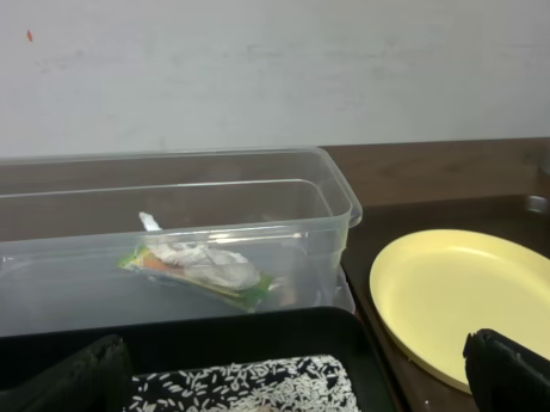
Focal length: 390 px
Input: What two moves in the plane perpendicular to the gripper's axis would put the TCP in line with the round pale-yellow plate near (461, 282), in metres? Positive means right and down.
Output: [0.151, 0.137]
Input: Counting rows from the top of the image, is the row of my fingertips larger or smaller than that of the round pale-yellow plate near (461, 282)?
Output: larger
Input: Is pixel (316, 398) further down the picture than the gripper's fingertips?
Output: yes
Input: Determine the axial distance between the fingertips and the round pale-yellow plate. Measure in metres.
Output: 0.219
